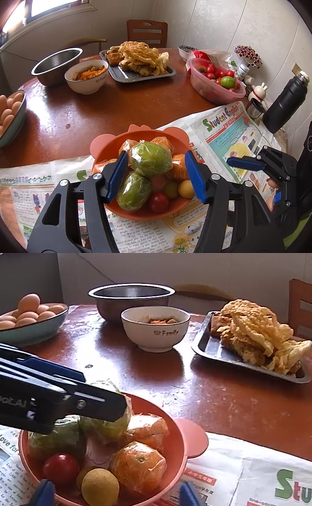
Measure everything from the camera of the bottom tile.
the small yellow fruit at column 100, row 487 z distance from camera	5.6 inches
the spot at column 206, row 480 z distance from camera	7.7 inches
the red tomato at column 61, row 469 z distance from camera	6.4 inches
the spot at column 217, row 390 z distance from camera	12.8 inches
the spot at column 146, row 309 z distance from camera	17.8 inches
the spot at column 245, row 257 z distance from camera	40.7 inches
